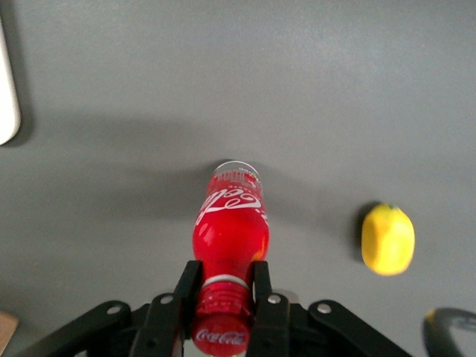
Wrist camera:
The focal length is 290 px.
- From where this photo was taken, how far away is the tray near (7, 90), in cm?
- Roughly 27.0 centimeters
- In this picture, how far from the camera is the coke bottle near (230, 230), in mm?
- Roughly 158 millimeters
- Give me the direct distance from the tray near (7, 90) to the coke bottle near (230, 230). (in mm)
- Roughly 269 millimeters
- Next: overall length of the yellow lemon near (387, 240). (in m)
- Roughly 0.077 meters
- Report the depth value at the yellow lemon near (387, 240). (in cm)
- Roughly 29.0 centimeters
